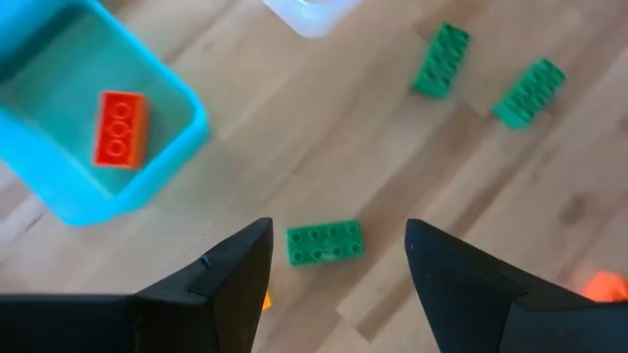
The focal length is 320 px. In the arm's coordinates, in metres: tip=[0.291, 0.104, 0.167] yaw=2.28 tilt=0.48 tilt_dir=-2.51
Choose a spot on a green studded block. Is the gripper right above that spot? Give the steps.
Green studded block: pixel (531, 93)
Going straight down, the gripper lands at: (321, 227)
Offset right in the picture ≈ 0.192 m
Offset up in the picture ≈ 0.120 m
Picture right, in the arm's axes = (cos(yaw), sin(yaw)) = (cos(2.28), sin(2.28)) = (-0.651, 0.759)
Picture up, in the arm's axes = (-sin(yaw), cos(yaw)) = (-0.759, -0.651)
Move = offset right · picture right + offset up · picture up = 0.192 · (-0.651, 0.759) + 0.120 · (-0.759, -0.651) = (-0.216, 0.068) m
Goal = tip + move = (0.291, 0.104) + (-0.216, 0.068) = (0.075, 0.172) m
Length of the move = √((-0.216)² + 0.068²) = 0.226 m
Lined up (within 0.02 m)? 0.226 ≥ 0.02, so no
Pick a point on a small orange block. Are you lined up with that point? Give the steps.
Small orange block: pixel (123, 124)
Going straight down, the gripper lands at: (321, 227)
Offset right in the picture ≈ -0.168 m
Offset up in the picture ≈ 0.086 m
Picture right, in the arm's axes = (cos(yaw), sin(yaw)) = (cos(2.28), sin(2.28)) = (-0.651, 0.759)
Picture up, in the arm's axes = (-sin(yaw), cos(yaw)) = (-0.759, -0.651)
Move = offset right · picture right + offset up · picture up = -0.168 · (-0.651, 0.759) + 0.086 · (-0.759, -0.651) = (0.044, -0.183) m
Goal = tip + move = (0.291, 0.104) + (0.044, -0.183) = (0.335, -0.079) m
Length of the move = √(0.044² + (-0.183)²) = 0.188 m
Lined up (within 0.02 m)? 0.188 ≥ 0.02, so no
